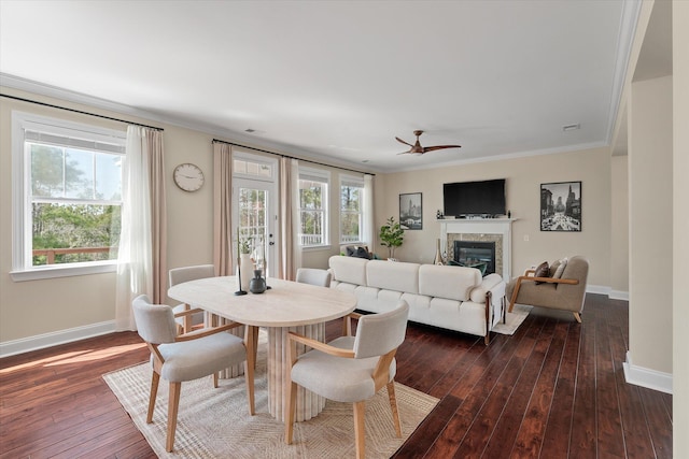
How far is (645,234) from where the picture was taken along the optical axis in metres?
2.46

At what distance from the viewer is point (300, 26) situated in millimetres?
2250

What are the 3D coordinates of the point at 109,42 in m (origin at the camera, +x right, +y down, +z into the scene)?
(-1.87, -1.49, 2.42)

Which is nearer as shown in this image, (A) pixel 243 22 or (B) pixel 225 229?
(A) pixel 243 22

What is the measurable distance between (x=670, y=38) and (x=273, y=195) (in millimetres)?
4928

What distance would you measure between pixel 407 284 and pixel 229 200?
2.99 m

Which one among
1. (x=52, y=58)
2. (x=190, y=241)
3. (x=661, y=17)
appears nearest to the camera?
(x=661, y=17)

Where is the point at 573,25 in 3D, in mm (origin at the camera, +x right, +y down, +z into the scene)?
(1683, -1505, 2244)

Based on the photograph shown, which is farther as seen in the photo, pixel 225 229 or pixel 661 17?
pixel 225 229

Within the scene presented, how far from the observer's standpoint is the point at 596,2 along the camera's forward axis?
202cm

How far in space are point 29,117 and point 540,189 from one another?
7666 mm

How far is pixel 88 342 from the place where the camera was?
3.43m

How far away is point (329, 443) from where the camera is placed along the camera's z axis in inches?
72.6

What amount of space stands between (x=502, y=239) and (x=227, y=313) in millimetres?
5993

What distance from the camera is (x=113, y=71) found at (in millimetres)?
2889

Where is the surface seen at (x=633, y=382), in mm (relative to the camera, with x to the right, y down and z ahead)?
(2386, 1262, 2518)

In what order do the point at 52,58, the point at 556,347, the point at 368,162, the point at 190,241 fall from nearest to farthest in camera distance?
the point at 52,58
the point at 556,347
the point at 190,241
the point at 368,162

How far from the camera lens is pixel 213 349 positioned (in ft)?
6.53

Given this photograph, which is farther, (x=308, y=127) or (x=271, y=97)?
(x=308, y=127)

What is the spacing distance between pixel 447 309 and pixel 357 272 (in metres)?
1.23

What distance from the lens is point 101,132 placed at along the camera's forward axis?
3.64 metres

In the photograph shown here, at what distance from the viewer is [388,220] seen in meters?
8.15

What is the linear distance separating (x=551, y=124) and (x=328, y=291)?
425cm
